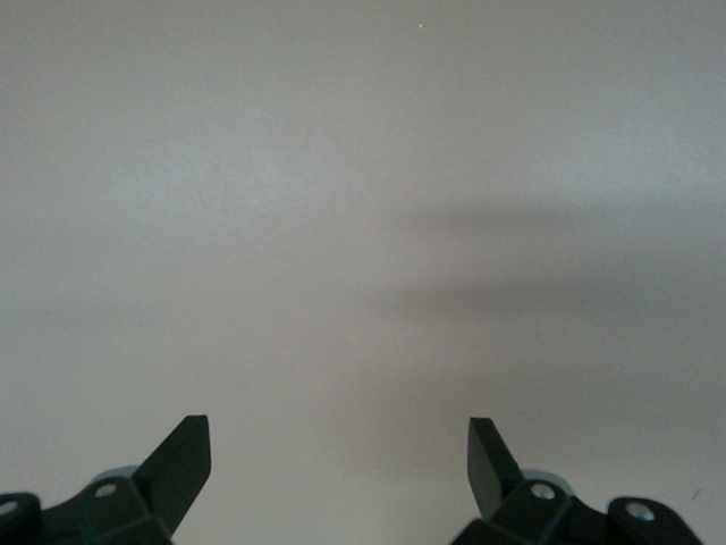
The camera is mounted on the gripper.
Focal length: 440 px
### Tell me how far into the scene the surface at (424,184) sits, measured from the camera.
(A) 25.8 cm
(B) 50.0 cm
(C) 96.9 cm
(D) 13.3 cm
(B) 50.0 cm

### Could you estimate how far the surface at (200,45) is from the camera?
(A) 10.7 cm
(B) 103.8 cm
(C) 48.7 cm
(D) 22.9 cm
(C) 48.7 cm

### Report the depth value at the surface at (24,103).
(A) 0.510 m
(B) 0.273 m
(A) 0.510 m

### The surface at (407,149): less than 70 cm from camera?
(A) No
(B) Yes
(B) Yes

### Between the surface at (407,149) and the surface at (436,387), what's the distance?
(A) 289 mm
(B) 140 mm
(A) 289 mm

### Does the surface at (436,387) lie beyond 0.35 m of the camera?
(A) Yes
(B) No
(A) Yes

